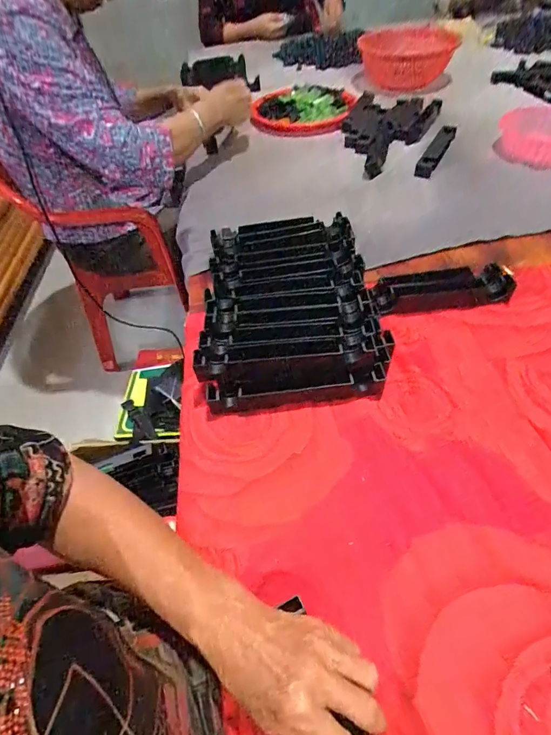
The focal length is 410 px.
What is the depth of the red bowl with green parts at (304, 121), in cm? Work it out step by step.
Edges: (251, 107), (353, 107)
Real span ~ 24.6 cm
Span in pixels = 353 - 251 = 102 px
Distance from the camera = focal length * real span / span in pixels = 410 * 24.6 / 102 = 98.9 cm
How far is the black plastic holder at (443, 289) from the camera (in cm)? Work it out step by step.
Edges: (371, 299), (515, 282)
Real span ~ 19.2 cm
Span in pixels = sqrt((515 - 371)**2 + (299 - 282)**2) = 145 px
Distance from the camera = focal length * real span / span in pixels = 410 * 19.2 / 145 = 54.3 cm
